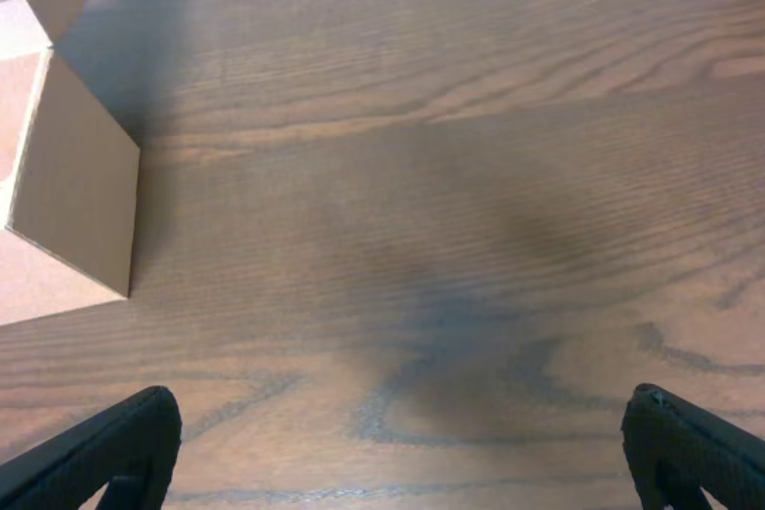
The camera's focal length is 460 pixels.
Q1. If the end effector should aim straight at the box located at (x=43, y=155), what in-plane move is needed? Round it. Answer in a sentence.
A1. The offset is 20 cm left and 2 cm up.

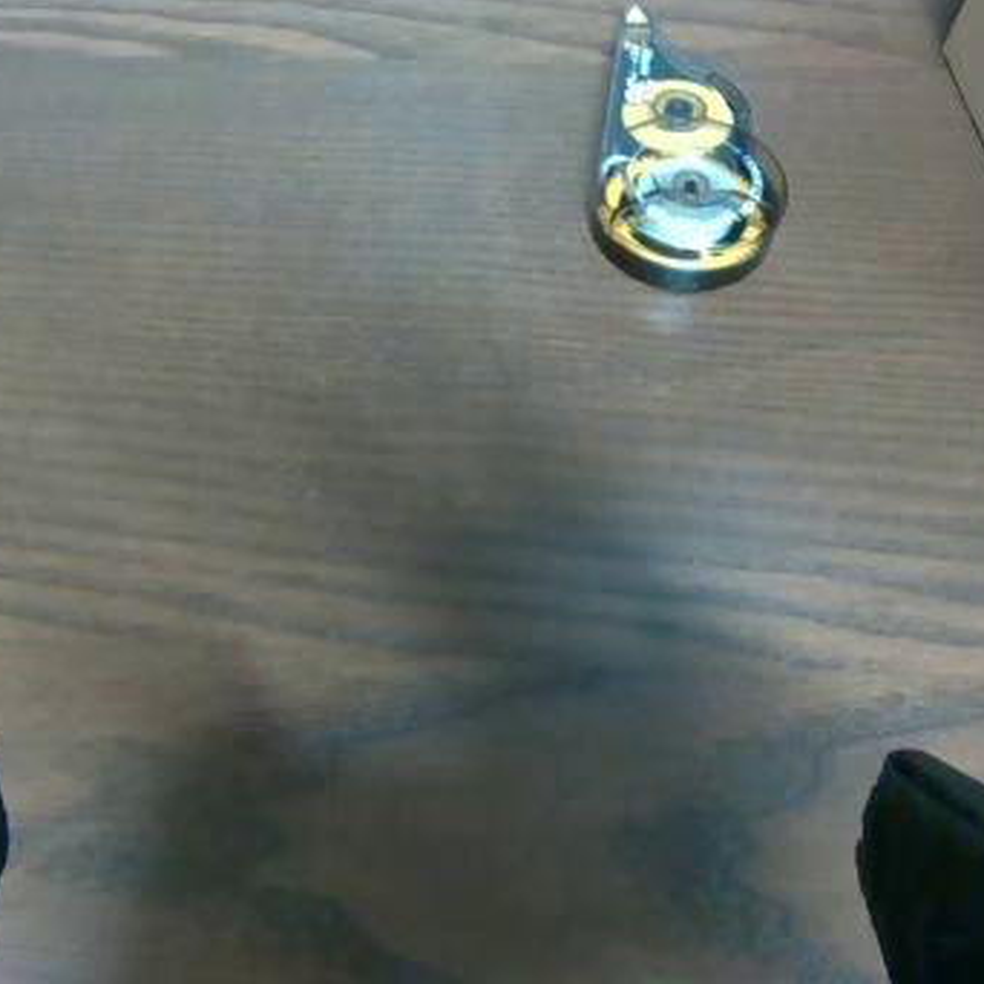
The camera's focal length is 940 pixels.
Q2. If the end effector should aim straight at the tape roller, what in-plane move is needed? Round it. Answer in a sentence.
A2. The offset is 6 cm right and 3 cm up.

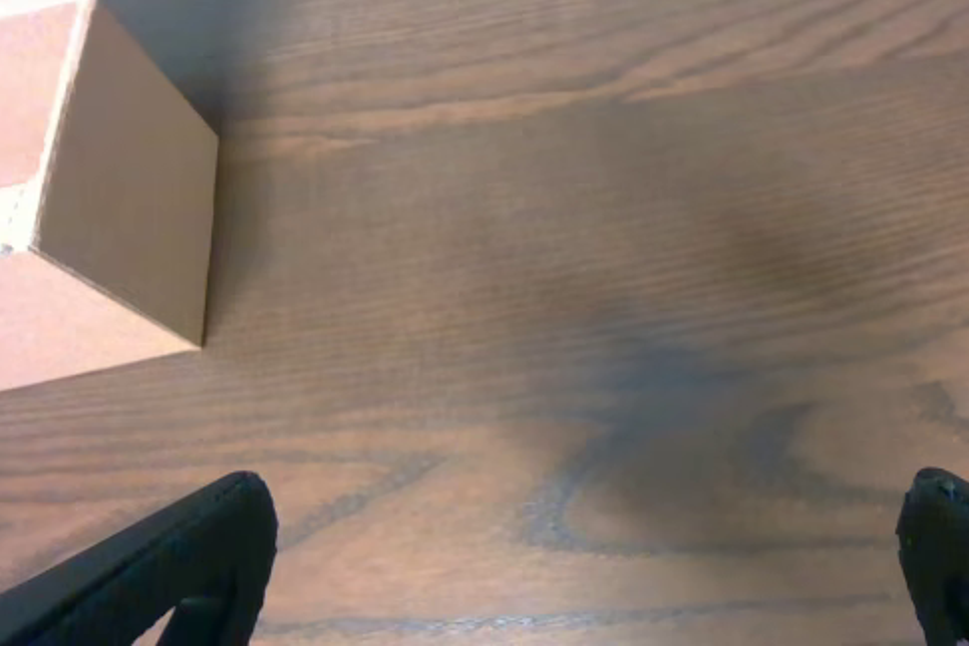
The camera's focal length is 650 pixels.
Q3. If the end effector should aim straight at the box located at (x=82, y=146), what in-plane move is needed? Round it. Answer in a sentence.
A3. The offset is 20 cm left and 2 cm up.

